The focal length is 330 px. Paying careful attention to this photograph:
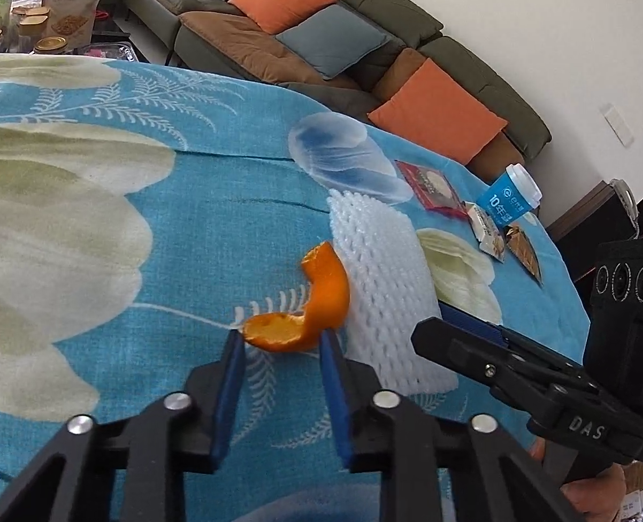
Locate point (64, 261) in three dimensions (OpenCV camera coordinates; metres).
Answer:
(-0.097, 0.001, 0.098)

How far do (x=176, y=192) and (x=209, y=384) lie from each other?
0.099 metres

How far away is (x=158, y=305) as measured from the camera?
0.371 feet

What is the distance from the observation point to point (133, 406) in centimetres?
8.9

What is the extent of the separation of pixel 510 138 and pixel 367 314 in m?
1.376

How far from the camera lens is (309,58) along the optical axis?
120.8 cm

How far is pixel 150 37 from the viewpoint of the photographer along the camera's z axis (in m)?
1.310

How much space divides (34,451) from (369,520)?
5.22 inches

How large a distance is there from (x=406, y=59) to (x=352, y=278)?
4.603 ft

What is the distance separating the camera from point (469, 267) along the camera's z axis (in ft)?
0.872

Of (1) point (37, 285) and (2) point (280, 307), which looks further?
(2) point (280, 307)

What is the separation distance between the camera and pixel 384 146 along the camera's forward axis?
29.9cm

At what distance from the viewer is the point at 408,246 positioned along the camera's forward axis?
180 mm

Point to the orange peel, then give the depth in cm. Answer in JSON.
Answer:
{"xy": [306, 308], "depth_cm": 13.1}

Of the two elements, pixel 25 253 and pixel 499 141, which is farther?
pixel 499 141

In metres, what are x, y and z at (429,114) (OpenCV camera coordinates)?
(0.424, -0.547, 1.120)

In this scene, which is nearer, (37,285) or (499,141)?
(37,285)

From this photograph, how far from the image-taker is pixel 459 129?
1090 mm

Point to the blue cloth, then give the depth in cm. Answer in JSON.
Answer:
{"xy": [66, 337], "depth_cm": 8.6}
